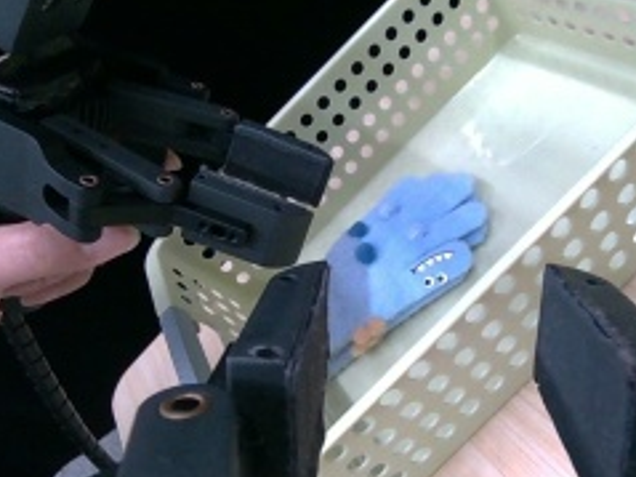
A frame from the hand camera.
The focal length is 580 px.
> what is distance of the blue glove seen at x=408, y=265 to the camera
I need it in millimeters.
312 millimeters.
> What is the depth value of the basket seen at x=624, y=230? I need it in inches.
8.9 inches.
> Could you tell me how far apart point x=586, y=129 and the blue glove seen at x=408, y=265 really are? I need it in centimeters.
12.6 centimeters.
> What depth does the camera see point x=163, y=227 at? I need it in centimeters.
19.3 centimeters.
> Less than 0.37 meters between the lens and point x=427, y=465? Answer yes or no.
Yes.
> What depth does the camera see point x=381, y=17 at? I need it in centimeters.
35.9 centimeters.
